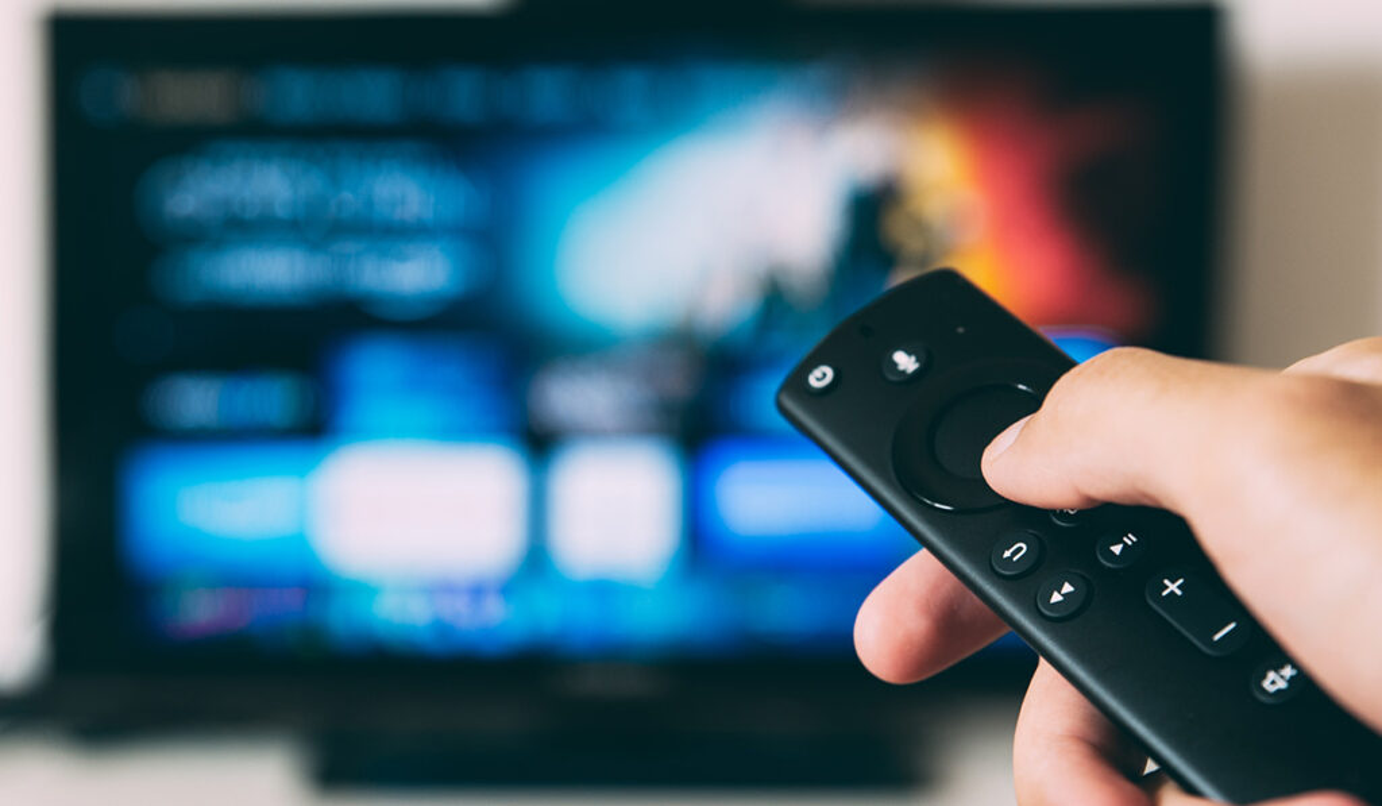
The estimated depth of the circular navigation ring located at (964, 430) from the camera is 24.7cm.
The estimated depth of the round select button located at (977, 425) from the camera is 24.7cm.
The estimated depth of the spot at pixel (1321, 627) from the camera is 20.1cm.
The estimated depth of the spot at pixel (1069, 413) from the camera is 21.6cm.
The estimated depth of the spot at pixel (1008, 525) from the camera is 23.4cm.
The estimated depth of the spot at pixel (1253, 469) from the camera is 19.8cm.
